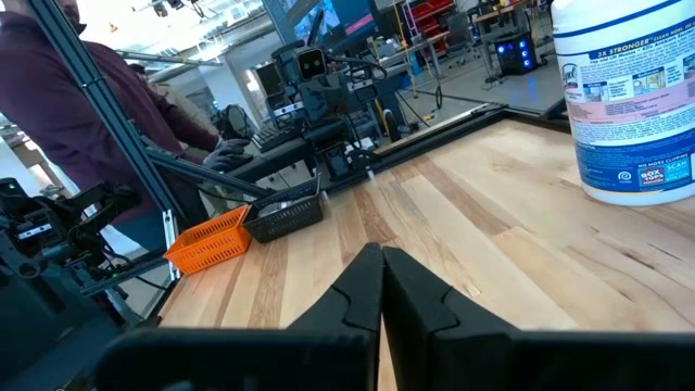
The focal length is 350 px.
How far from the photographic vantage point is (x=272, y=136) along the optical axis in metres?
1.220

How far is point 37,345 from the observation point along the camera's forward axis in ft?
4.310

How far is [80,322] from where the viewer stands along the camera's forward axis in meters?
1.443

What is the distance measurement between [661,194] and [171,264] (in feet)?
2.392

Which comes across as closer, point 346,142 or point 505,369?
point 505,369

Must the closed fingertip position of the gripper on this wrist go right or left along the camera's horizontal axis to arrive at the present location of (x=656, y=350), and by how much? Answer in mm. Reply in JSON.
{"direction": "right", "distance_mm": 20}

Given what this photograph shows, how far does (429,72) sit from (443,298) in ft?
16.411

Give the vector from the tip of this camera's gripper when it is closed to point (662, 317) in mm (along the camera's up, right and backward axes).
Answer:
(-66, 210, -137)

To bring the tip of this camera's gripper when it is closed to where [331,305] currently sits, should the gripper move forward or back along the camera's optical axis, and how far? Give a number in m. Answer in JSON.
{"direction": "back", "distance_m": 0.043}

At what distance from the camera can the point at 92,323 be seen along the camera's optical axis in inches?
54.41

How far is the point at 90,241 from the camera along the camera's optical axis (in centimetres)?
75.1

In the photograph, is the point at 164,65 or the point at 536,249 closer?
the point at 536,249

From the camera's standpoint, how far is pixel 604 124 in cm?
33.2

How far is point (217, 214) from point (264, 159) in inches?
14.11

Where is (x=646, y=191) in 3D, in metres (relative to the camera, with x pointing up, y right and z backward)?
(0.005, 0.288, -0.338)

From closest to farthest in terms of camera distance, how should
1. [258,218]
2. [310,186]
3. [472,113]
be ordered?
[258,218] < [310,186] < [472,113]

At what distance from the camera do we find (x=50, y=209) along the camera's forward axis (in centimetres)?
68.2

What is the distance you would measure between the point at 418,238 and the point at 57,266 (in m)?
0.764

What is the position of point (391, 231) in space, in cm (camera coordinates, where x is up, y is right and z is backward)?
(-4.9, 6.0, -50.7)

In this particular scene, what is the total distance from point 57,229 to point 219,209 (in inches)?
12.20

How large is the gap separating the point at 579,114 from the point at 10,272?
93.5cm

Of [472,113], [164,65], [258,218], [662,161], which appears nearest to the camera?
[662,161]

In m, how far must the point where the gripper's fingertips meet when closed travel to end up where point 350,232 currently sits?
0.448

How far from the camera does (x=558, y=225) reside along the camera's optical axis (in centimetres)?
37.6

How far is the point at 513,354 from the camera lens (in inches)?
1.43

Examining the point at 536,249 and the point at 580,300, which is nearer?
the point at 580,300

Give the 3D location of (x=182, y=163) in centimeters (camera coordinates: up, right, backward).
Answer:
(7.0, -34.4, -72.6)
